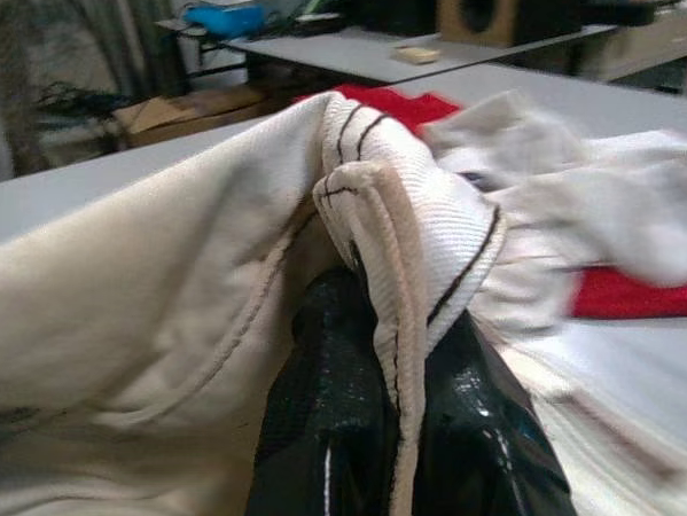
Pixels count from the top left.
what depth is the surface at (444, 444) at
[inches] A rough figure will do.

2 inches

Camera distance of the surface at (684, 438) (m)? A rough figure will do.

0.22 metres

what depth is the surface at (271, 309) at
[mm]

92 millimetres

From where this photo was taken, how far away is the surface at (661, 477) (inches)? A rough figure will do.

8 inches

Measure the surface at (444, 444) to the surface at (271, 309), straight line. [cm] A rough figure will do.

5 centimetres

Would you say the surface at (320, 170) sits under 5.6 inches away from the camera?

yes

